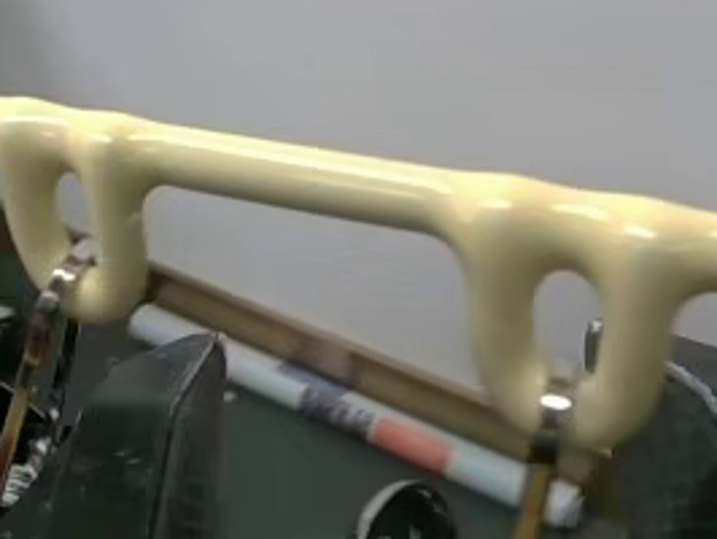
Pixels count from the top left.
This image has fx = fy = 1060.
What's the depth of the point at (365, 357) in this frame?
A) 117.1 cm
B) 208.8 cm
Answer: A) 117.1 cm
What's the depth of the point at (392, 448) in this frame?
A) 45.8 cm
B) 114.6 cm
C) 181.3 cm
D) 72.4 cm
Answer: B) 114.6 cm
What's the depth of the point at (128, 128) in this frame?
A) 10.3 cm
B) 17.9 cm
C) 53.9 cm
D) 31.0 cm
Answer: A) 10.3 cm
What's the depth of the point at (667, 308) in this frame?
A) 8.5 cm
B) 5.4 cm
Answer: A) 8.5 cm
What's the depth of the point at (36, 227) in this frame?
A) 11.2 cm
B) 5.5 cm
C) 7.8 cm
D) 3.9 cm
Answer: A) 11.2 cm
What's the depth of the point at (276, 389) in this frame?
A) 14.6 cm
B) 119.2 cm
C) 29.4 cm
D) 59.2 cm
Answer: B) 119.2 cm
